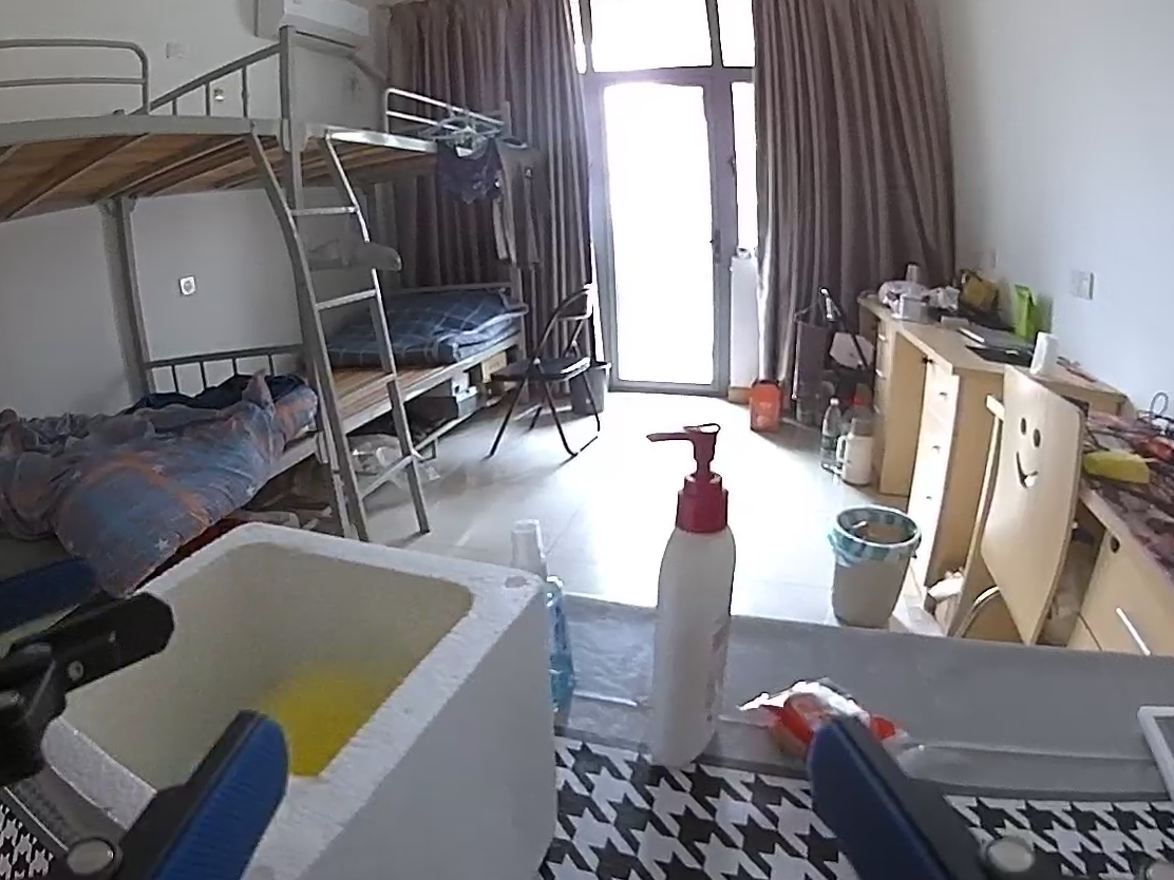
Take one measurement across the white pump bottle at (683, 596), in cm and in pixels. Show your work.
Actual size ≈ 3.9 cm
Opposite edges: (657, 596), (732, 596)
Apparent size = 732 - 657 = 75 px
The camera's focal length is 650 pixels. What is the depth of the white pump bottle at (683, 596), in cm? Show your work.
Distance from the camera = focal length * actual size / apparent size = 650 * 3.9 / 75 = 33.8 cm
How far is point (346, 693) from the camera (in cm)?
30.1
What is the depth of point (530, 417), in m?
3.56
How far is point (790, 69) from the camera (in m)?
2.68
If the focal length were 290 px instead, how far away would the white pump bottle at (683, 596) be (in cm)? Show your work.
Distance from the camera = focal length * actual size / apparent size = 290 * 3.9 / 75 = 15.1 cm
